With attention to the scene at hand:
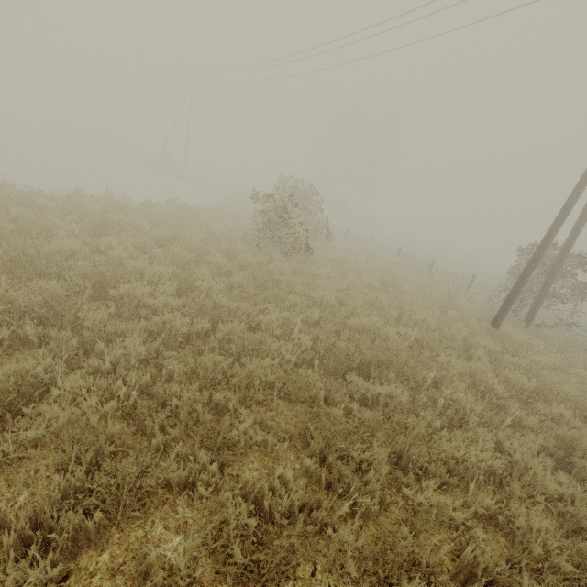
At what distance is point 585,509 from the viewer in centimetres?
349

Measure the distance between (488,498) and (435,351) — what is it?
3731 millimetres

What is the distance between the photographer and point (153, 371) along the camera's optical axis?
12.6 ft

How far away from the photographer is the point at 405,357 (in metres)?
5.30

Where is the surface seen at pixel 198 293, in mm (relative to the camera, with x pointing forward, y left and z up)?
(6348, 2053, -10)

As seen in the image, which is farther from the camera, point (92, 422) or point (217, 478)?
point (217, 478)

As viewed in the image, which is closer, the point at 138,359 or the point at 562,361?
the point at 138,359

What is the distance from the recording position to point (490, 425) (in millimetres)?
5324

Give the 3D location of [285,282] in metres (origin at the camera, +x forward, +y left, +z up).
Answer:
(7.95, 0.21, 0.29)

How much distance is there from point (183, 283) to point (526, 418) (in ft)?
22.5

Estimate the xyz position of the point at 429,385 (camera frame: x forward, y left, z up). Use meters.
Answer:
(5.82, -2.70, -1.83)

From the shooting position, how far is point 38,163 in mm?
19719

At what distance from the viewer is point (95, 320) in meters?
4.30

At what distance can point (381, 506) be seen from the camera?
319 cm

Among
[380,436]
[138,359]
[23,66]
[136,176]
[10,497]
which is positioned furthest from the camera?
[23,66]

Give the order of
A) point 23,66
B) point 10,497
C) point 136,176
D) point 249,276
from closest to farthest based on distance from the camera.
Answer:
point 10,497, point 249,276, point 136,176, point 23,66

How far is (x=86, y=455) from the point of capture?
266 centimetres

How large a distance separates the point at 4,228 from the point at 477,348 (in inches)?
443

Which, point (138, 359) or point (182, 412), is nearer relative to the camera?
point (182, 412)
